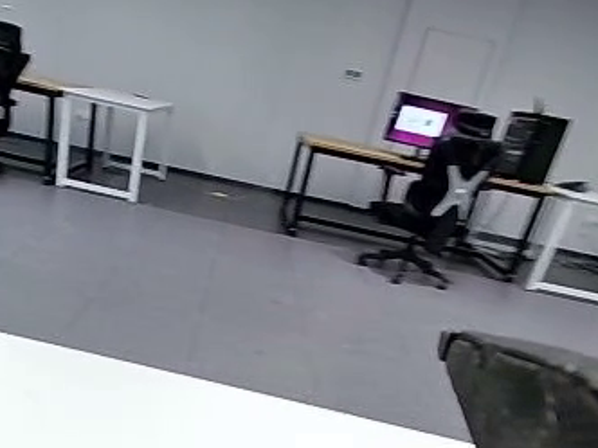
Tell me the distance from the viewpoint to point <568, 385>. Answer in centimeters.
7.2cm.
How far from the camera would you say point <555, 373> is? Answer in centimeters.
7.5cm.
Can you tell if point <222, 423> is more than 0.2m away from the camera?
Yes.
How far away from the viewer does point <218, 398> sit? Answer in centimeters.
41.2cm.
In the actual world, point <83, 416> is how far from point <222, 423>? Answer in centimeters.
10.1cm.
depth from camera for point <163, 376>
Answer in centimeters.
41.9cm.
